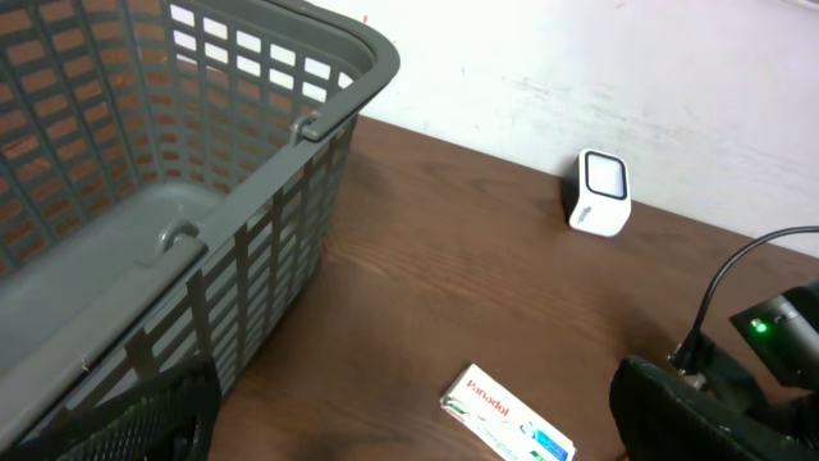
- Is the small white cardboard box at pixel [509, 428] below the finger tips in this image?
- yes
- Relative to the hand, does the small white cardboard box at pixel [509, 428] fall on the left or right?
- right
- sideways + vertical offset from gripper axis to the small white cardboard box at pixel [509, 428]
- 0.093 m to the right, 0.271 m down
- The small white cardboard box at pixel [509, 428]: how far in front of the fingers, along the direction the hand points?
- 0.201 m
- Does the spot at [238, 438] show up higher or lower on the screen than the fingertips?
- lower
